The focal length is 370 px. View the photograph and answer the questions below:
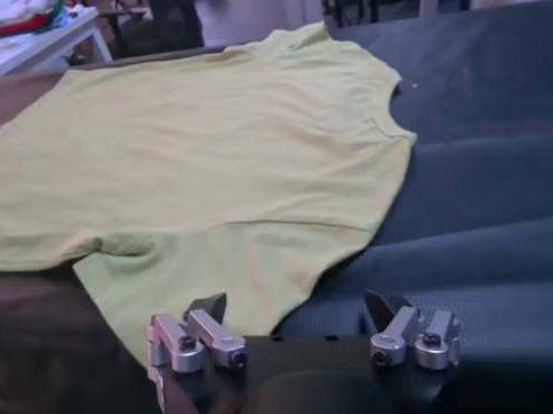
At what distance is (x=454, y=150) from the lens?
0.338 meters

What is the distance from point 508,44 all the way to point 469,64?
74mm

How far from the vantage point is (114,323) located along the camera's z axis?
260 mm

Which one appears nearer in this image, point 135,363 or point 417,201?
point 135,363

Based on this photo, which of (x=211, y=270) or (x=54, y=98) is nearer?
(x=211, y=270)

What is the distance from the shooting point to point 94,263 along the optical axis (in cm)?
30.5

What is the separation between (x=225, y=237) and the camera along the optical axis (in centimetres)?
30.6

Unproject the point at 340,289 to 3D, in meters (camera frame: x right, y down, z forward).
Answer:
(0.044, 0.057, 0.252)

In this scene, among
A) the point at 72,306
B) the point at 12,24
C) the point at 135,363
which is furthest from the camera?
the point at 12,24

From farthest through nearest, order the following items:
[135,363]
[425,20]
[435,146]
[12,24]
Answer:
[12,24] → [425,20] → [435,146] → [135,363]

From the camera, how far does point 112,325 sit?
25.9cm

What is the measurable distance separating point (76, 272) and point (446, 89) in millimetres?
421

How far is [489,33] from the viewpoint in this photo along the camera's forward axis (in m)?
0.510

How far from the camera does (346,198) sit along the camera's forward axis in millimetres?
316

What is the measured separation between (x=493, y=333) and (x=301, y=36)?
54.1 centimetres

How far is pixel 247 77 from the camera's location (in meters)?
0.542

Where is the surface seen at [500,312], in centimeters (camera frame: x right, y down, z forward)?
(13.4, 6.3, 21.8)

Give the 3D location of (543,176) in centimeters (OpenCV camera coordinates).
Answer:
(21.4, -2.5, 29.4)

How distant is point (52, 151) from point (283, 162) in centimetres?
31.9

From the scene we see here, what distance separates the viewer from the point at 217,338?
0.161 meters

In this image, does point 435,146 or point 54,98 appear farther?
point 54,98

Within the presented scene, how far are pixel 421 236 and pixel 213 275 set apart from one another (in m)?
0.158

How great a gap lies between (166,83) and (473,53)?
0.438m
